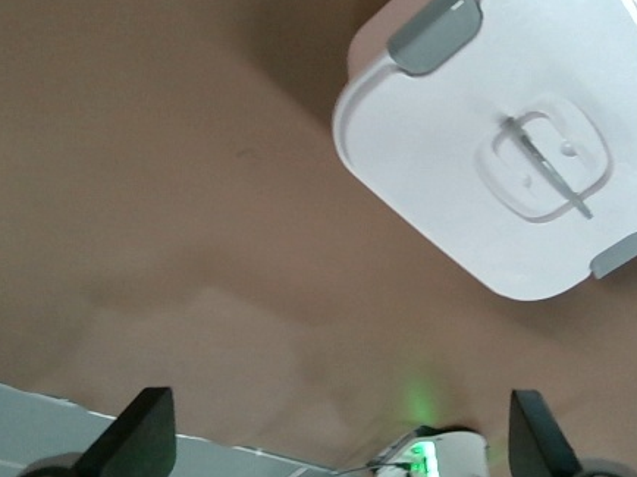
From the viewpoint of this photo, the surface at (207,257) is 707 mm away.
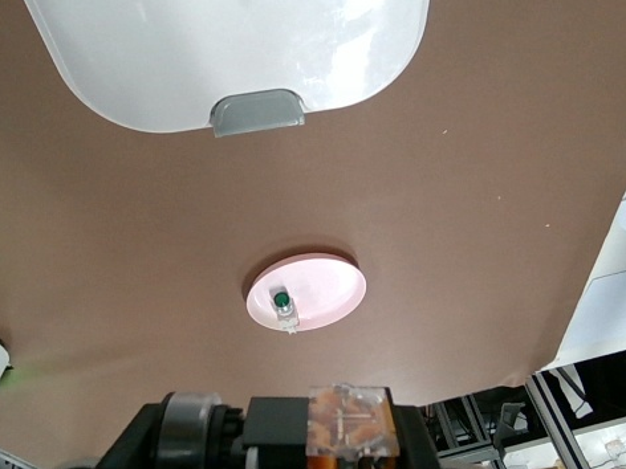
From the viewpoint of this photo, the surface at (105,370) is 864 mm away.
